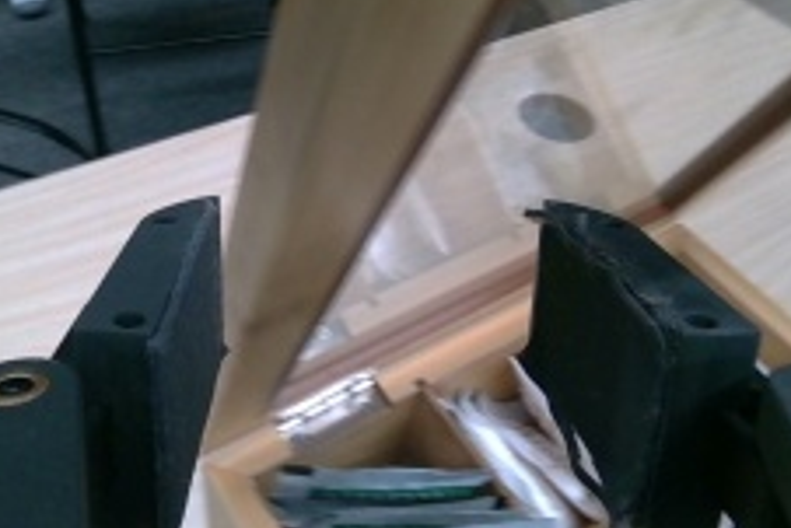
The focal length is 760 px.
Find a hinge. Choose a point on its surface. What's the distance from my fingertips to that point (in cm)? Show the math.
Where the fingertips would meet: at (382, 274), depth ≈ 11.4 cm
Hinge: at (351, 396), depth ≈ 26.2 cm
Forward = object depth − fingertip depth = 26.2 − 11.4 = 14.8 cm
Right of the fingertips ≈ 0.2 cm
Down from the fingertips ≈ 5.2 cm
Straight-line distance = √(forward² + right² + down²) = √(14.8² + 0.2² + 5.2²) = 15.7 cm
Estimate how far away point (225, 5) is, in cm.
168.5
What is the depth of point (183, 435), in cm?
8.4
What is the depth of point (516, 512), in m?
0.227
